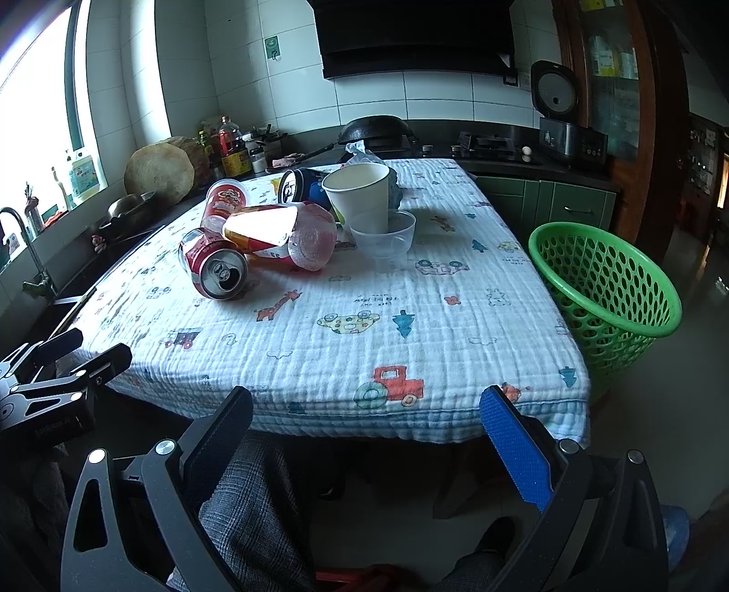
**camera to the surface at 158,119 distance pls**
about 75.0 centimetres

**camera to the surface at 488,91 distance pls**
about 92.4 centimetres

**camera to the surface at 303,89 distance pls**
about 102.1 centimetres

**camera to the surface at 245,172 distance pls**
about 100.6 centimetres

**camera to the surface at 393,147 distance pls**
about 93.7 centimetres

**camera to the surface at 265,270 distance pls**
about 31.1 centimetres

